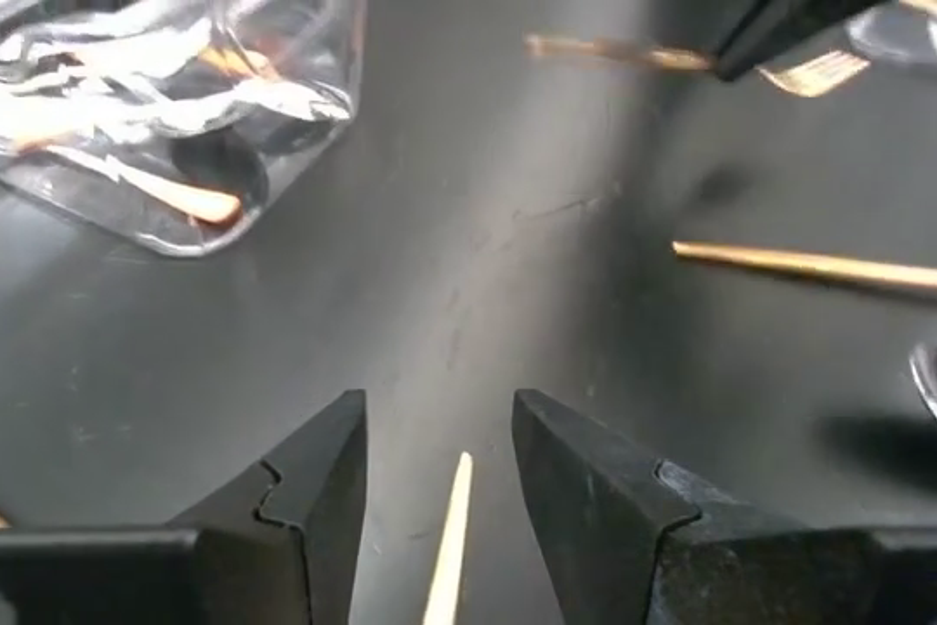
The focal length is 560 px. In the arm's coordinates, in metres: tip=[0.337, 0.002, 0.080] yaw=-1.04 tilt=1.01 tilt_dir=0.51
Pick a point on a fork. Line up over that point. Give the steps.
Fork: pixel (842, 66)
Where the gripper would land: (417, 542)
Gap right in the image ≈ 0.264 m
Gap up in the image ≈ 0.273 m
Image right, in the arm's axes = (cos(yaw), sin(yaw)) = (cos(-1.04), sin(-1.04)) = (0.506, -0.862)
Image up, in the arm's axes = (-sin(yaw), cos(yaw)) = (0.862, 0.506)
Move = gap right * image right + gap up * image up = 0.264 * (0.506, -0.862) + 0.273 * (0.862, 0.506) = (0.369, -0.089) m
Goal = tip + move = (0.337, 0.002) + (0.369, -0.089) = (0.706, -0.087) m
Length of the move = sqrt(0.369^2 + (-0.089)^2) = 0.380 m
Lined up before moving (within 0.02 m)? 0.380 >= 0.02, so no
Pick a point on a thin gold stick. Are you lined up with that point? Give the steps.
Thin gold stick: pixel (445, 589)
Where the gripper would land: (417, 542)
Gap right in the image ≈ 0.008 m
Gap up in the image ≈ -0.014 m
Image right, in the arm's axes = (cos(yaw), sin(yaw)) = (cos(-1.04), sin(-1.04)) = (0.506, -0.862)
Image up, in the arm's axes = (-sin(yaw), cos(yaw)) = (0.862, 0.506)
Move = gap right * image right + gap up * image up = 0.008 * (0.506, -0.862) + (-0.014) * (0.862, 0.506) = (-0.008, -0.014) m
Goal = tip + move = (0.337, 0.002) + (-0.008, -0.014) = (0.329, -0.012) m
Length of the move = sqrt((-0.008)^2 + (-0.014)^2) = 0.016 m
Lined up (within 0.02 m)? 0.016 < 0.02, so yes
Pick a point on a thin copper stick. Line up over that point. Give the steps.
Thin copper stick: pixel (833, 268)
Where the gripper would land: (417, 542)
Gap right in the image ≈ 0.184 m
Gap up in the image ≈ 0.112 m
Image right, in the arm's axes = (cos(yaw), sin(yaw)) = (cos(-1.04), sin(-1.04)) = (0.506, -0.862)
Image up, in the arm's axes = (-sin(yaw), cos(yaw)) = (0.862, 0.506)
Move = gap right * image right + gap up * image up = 0.184 * (0.506, -0.862) + 0.112 * (0.862, 0.506) = (0.190, -0.102) m
Goal = tip + move = (0.337, 0.002) + (0.190, -0.102) = (0.527, -0.100) m
Length of the move = sqrt(0.190^2 + (-0.102)^2) = 0.216 m
Lined up before moving (within 0.02 m)? 0.216 >= 0.02, so no
